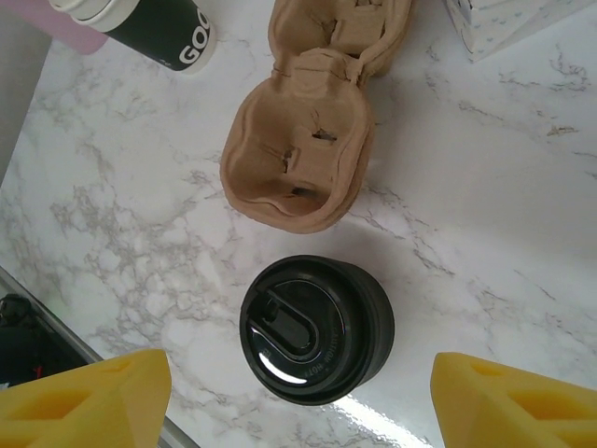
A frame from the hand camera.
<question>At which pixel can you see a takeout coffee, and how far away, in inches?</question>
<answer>(315, 328), 8.1 in</answer>
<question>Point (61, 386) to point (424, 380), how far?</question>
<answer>8.4 in.</answer>
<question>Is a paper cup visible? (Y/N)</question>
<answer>Y.</answer>
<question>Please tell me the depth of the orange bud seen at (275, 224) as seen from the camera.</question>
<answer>No orange bud visible.</answer>
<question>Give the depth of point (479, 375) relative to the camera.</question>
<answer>2.9 in.</answer>
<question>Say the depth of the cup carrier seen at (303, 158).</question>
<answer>11.2 in.</answer>
